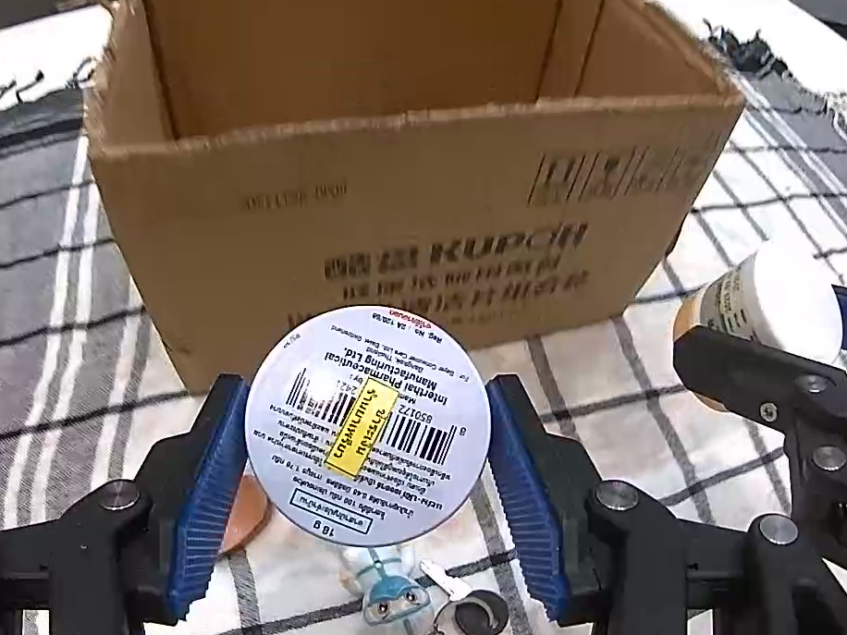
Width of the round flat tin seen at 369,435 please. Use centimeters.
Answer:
4.7 centimeters
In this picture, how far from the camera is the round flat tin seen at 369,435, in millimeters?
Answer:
104 millimeters
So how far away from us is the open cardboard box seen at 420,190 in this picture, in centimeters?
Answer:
17.5 centimeters
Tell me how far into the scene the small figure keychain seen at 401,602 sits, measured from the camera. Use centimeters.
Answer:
17.6 centimeters
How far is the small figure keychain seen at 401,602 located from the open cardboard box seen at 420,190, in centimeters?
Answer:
14.5 centimeters
